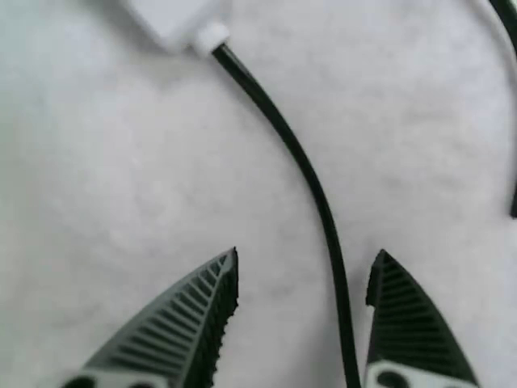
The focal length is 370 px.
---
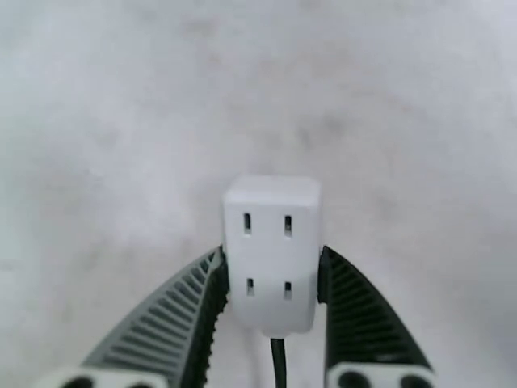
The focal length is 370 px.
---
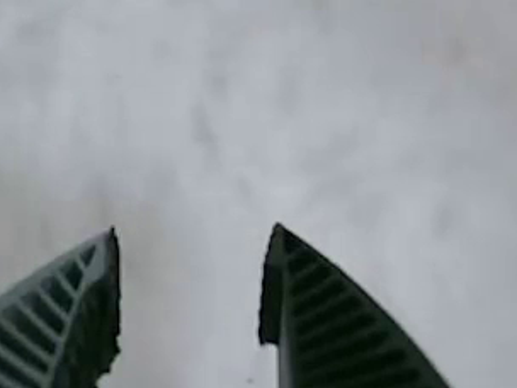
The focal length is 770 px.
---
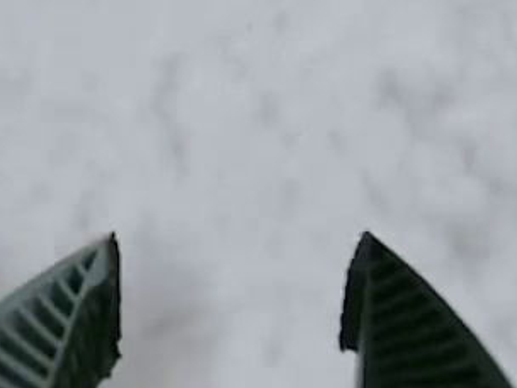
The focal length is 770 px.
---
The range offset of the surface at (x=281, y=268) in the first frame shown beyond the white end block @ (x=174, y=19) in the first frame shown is 2.3 cm.
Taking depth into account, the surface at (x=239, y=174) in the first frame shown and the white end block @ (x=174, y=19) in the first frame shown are 5.2 cm apart.
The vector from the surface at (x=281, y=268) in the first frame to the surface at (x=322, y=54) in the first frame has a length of 7.4 cm.
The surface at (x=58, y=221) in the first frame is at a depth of 13.2 cm.
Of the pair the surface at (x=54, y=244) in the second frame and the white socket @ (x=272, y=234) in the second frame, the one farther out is the surface at (x=54, y=244) in the second frame.
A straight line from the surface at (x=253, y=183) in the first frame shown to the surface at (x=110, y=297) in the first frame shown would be 6.9 cm long.
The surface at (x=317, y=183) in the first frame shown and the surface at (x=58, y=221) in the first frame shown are 9.3 cm apart.
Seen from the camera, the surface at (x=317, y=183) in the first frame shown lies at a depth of 12.4 cm.
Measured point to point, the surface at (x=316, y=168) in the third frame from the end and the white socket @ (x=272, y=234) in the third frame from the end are 3.0 cm apart.
